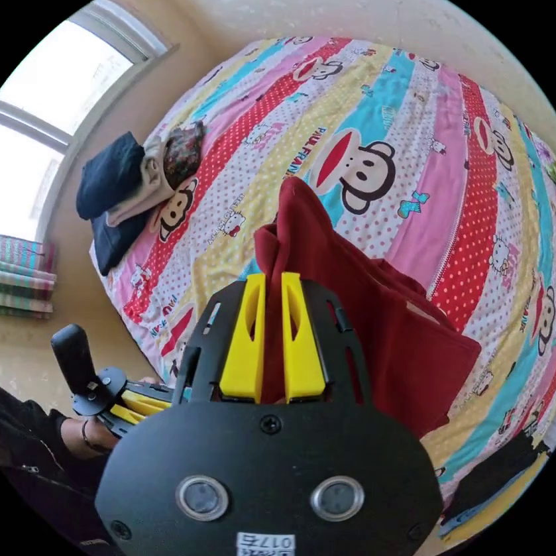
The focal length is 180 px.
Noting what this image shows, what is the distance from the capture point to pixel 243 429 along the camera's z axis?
4.2 cm

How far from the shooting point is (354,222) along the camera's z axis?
0.321m

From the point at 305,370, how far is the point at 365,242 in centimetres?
30.6

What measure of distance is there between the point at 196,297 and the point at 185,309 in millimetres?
41

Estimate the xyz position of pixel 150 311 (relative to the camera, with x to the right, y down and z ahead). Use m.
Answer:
(-0.355, 0.093, 0.435)

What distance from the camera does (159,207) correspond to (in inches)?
19.27

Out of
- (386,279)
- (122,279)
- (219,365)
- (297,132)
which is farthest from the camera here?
(122,279)

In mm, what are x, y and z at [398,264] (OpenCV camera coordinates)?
(216, -24, 292)

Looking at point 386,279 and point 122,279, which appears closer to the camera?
point 386,279

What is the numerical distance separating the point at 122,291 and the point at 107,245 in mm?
199

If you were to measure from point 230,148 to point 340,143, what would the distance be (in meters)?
0.288

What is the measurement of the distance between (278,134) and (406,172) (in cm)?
31.3

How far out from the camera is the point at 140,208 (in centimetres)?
44.1

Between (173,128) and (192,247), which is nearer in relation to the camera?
(192,247)

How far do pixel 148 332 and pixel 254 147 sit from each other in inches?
22.28

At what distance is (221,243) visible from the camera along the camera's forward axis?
1.291 ft

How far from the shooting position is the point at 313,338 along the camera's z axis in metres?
0.077

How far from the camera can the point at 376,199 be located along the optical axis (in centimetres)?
31.1

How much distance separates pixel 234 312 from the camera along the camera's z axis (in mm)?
87

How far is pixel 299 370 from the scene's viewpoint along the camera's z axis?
0.065m

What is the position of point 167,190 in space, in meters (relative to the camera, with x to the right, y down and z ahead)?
(-0.319, -0.258, 0.450)

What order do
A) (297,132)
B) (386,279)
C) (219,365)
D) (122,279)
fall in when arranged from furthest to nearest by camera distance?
1. (122,279)
2. (297,132)
3. (386,279)
4. (219,365)
